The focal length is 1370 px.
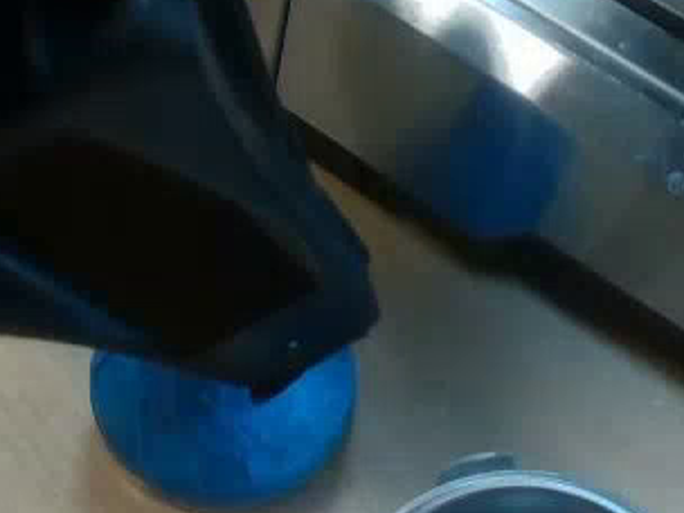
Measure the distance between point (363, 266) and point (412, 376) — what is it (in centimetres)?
11.6

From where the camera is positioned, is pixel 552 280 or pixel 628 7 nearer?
pixel 628 7

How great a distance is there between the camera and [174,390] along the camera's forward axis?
248mm

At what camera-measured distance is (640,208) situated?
0.24 m

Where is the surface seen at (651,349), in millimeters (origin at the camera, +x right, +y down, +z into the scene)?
(64, 19, 279)

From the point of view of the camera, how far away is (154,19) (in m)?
0.11

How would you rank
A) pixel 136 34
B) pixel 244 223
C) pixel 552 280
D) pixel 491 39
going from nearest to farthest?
pixel 136 34 < pixel 244 223 < pixel 491 39 < pixel 552 280

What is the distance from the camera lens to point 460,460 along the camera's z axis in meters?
0.26

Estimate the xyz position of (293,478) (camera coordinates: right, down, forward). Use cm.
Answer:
(-0.9, 4.1, 25.2)

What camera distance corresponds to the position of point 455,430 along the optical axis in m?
0.27

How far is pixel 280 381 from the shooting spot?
0.17 metres

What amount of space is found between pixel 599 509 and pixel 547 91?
0.08m

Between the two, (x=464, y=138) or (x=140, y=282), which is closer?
(x=140, y=282)

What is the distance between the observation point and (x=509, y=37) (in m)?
0.25

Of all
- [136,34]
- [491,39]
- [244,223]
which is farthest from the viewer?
[491,39]

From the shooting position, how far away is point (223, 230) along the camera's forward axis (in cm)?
14.2

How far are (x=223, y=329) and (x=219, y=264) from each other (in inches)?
0.58

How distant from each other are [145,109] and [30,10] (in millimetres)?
14

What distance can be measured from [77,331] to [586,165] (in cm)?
12.3

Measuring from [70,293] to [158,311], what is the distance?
11 mm

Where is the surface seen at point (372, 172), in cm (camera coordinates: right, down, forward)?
(0.7, -1.9, 30.5)

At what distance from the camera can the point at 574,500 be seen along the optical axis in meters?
0.22
